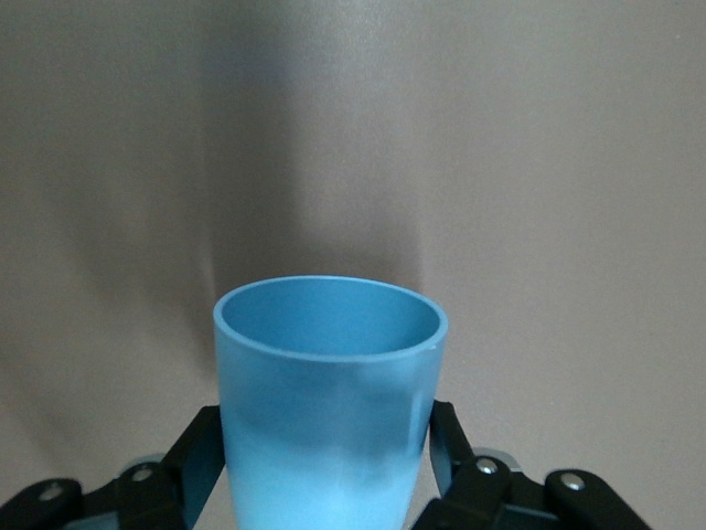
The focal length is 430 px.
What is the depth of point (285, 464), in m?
0.125
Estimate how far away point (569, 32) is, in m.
0.187
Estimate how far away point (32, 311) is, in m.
0.172
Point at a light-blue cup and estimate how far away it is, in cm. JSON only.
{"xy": [329, 359], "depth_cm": 11.5}
